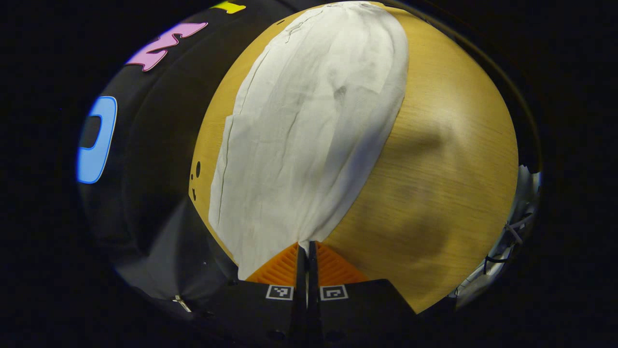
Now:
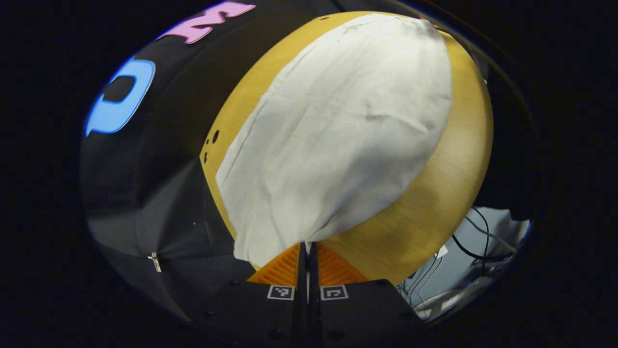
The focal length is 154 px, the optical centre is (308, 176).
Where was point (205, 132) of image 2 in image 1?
[188, 167]
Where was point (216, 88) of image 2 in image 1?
[186, 117]
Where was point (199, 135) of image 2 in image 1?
[181, 172]
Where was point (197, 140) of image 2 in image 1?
[181, 178]
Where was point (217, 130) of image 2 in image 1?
[198, 162]
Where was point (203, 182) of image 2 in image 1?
[199, 220]
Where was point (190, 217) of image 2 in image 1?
[198, 259]
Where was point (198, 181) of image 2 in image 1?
[193, 221]
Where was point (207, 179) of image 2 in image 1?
[201, 216]
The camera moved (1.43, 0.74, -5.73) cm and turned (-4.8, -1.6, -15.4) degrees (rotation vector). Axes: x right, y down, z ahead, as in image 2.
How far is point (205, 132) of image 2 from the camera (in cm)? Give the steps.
Match in image 1: (188, 167)
Lens distortion: too large to triangulate
Estimated depth ≈ 53.7 cm
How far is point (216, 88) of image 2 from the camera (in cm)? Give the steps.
Match in image 1: (186, 117)
Lens distortion: too large to triangulate
Estimated depth ≈ 44.0 cm
